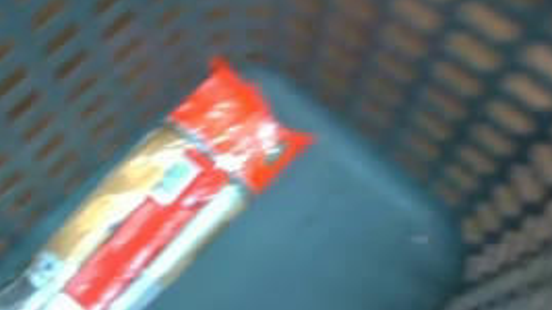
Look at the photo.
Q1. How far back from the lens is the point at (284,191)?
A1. Depth: 476mm.

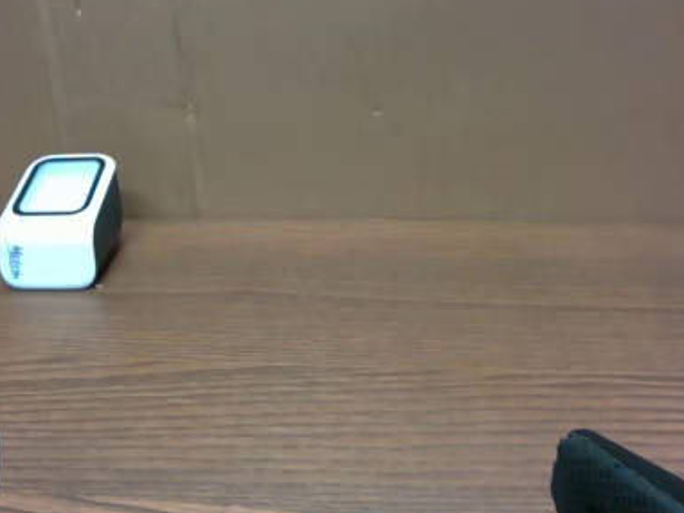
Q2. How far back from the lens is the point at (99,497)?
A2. Depth: 304mm.

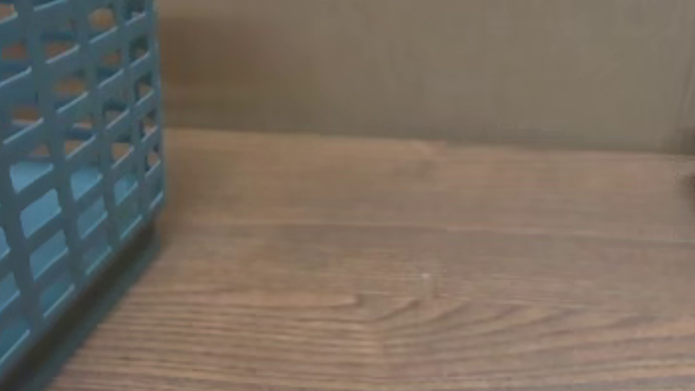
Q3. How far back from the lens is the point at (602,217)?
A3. Depth: 480mm.

